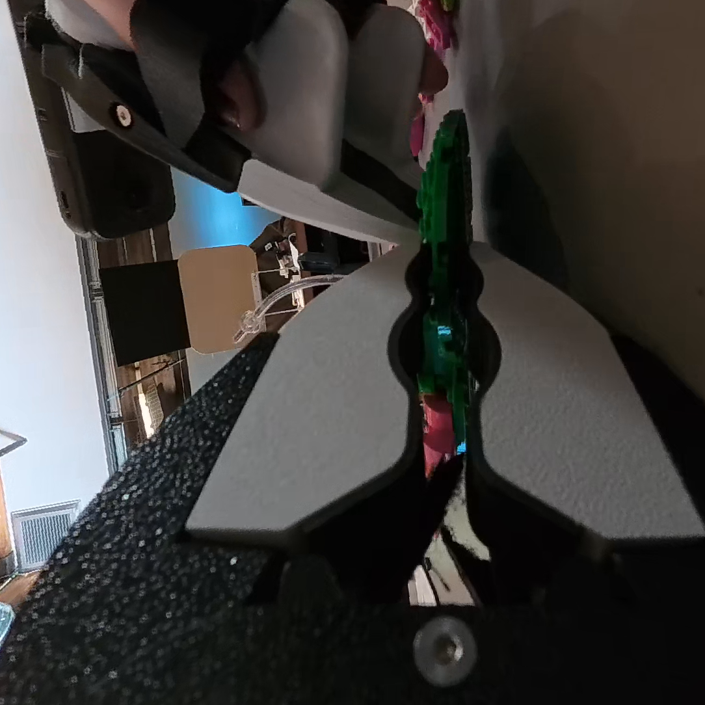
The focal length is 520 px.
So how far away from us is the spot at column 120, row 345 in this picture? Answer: Looks like 165.6 cm.
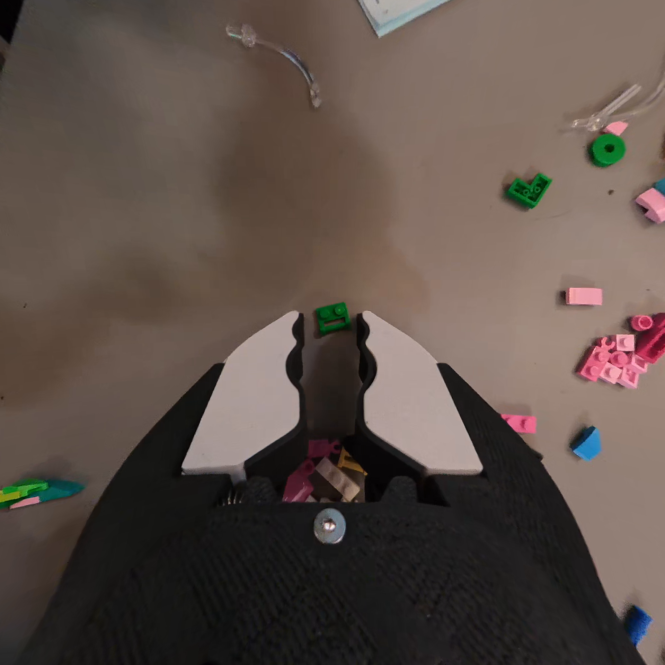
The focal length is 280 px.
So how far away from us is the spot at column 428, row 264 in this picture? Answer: Looks like 14.8 cm.
